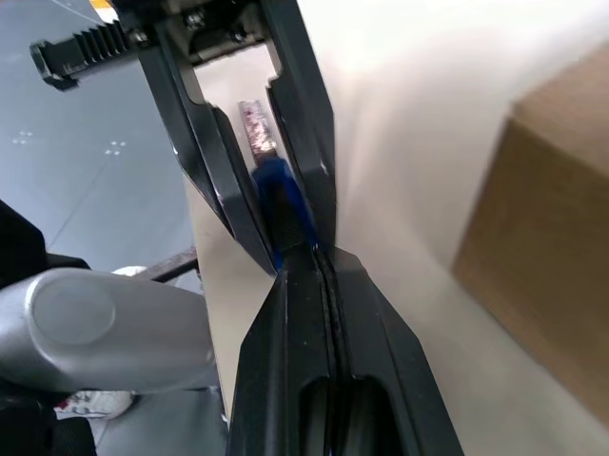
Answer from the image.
Along the viewing direction, how far away is the spot at pixel <167, 369>? [meters] Format: JSON
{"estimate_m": 0.338}
Estimate how far from the lens the spot at pixel <254, 143> is. [meters] Format: JSON
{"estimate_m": 0.136}
Give the depth of the spot at pixel <208, 244> relative to the camera. [meters] Format: JSON
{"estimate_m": 0.124}
What's nearer the camera in this picture, the spot at pixel <550, 332> or the spot at pixel <274, 151>? Format: JSON
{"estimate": "spot at pixel <550, 332>"}
What's the camera depth reading for the spot at pixel <472, 322>? [meters] Format: JSON
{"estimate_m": 0.095}
What's the distance to the spot at pixel <264, 179> from the camera position? [meters] Format: JSON
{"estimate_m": 0.113}
Distance from the spot at pixel <254, 143> to the spot at pixel <208, 244>? [meters] Format: JSON
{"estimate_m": 0.040}
